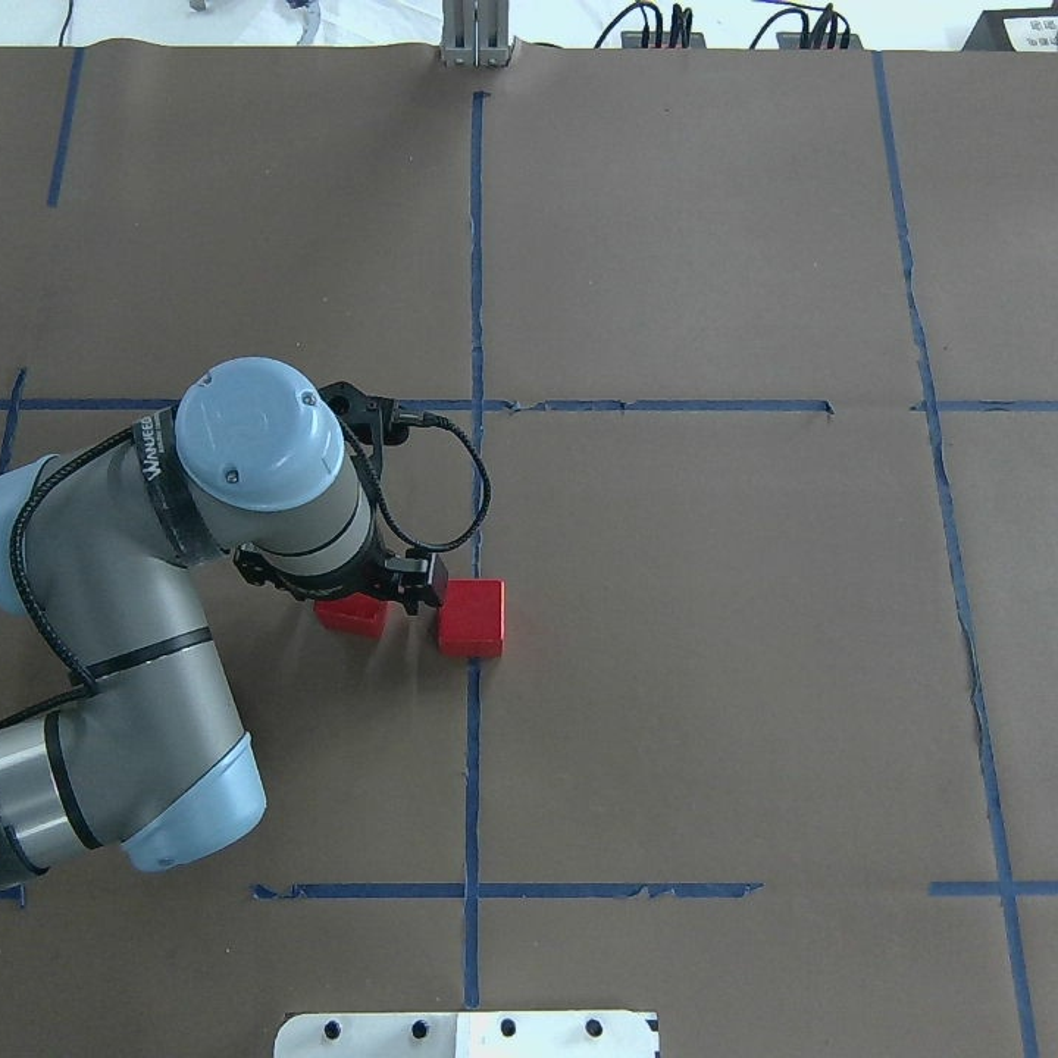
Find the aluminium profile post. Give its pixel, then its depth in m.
(475, 34), 0.992 m
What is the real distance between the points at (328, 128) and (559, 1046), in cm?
83.1
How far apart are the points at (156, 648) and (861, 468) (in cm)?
61.6
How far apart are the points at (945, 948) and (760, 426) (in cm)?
43.0
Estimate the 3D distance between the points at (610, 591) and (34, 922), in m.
0.496
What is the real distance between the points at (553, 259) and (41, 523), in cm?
57.6
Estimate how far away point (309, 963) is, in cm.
73.8
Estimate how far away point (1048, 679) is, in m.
0.816
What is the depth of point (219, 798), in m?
0.524
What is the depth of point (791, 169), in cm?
98.6
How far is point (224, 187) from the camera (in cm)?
98.0
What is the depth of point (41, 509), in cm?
51.2
